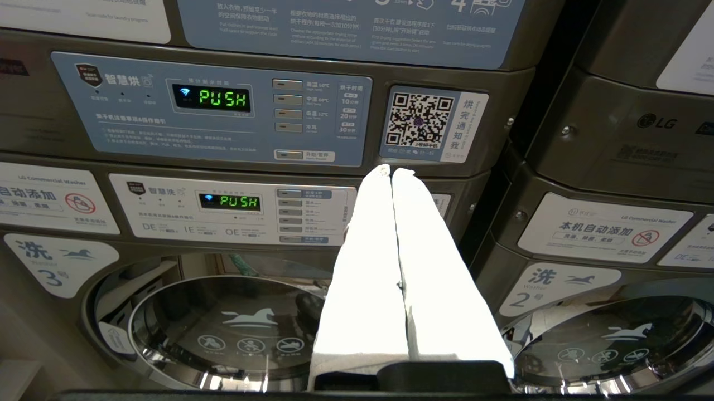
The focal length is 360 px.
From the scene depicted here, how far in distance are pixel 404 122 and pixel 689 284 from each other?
0.56 meters

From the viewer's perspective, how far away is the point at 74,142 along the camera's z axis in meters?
0.38

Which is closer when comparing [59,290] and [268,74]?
[268,74]

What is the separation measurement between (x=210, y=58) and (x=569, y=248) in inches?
20.12

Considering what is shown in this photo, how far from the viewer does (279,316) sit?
653mm

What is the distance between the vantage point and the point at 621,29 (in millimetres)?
345

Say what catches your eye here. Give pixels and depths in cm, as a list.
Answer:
- control panels (212,108): 35.2 cm

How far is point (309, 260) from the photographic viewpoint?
0.52 metres

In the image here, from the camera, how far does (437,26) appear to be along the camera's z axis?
317mm

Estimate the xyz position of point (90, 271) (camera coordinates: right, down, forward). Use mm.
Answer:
(-391, 97, 536)

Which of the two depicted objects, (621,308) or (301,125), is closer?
(301,125)

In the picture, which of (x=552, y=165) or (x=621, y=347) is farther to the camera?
(x=621, y=347)

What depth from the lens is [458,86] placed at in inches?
14.18

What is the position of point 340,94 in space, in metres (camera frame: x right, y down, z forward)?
(-0.017, -0.105, 0.351)

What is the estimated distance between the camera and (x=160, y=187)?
419 mm

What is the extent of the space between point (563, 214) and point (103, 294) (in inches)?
27.48

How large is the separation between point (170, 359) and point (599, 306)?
2.615 feet

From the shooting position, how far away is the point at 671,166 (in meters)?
0.42
